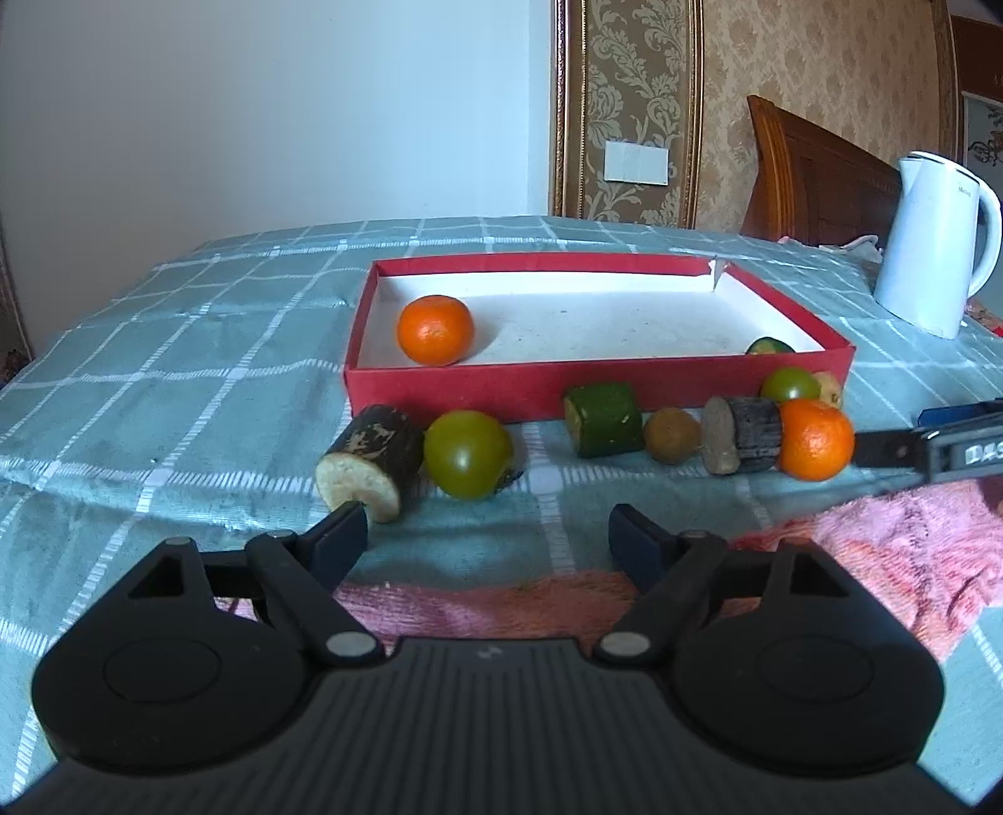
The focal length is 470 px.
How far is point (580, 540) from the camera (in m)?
0.162
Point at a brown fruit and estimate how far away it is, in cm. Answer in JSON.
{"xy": [671, 436], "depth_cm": 18.9}
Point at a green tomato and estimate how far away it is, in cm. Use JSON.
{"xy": [467, 454], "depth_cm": 16.6}
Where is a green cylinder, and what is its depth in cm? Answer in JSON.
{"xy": [602, 420], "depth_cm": 19.0}
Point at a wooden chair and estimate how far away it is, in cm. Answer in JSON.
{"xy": [808, 170], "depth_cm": 100.1}
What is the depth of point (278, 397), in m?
0.243
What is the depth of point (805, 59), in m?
0.912
